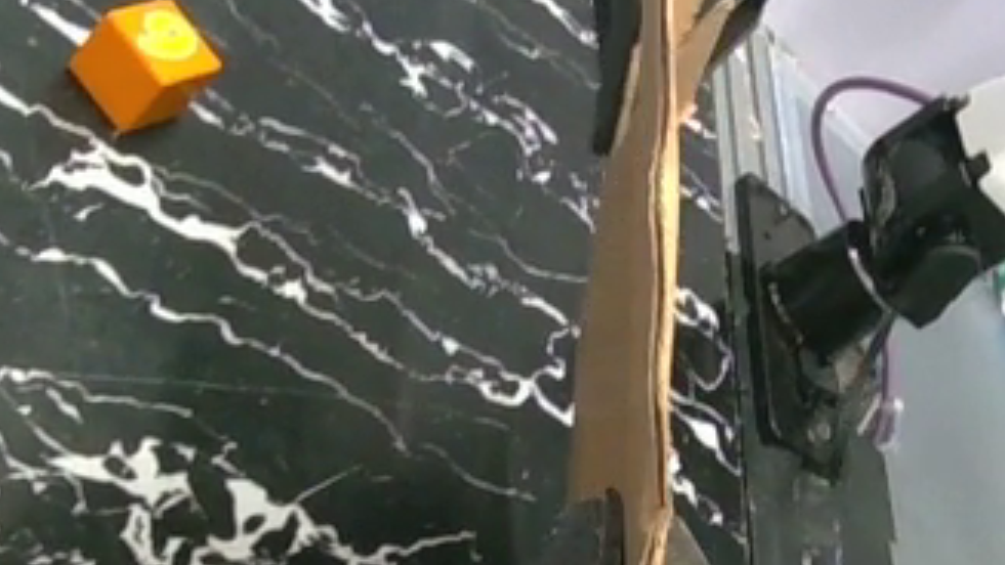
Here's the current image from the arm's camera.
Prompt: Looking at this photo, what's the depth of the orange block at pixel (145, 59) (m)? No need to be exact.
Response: ~0.38 m

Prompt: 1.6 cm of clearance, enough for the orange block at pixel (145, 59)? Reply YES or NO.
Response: NO

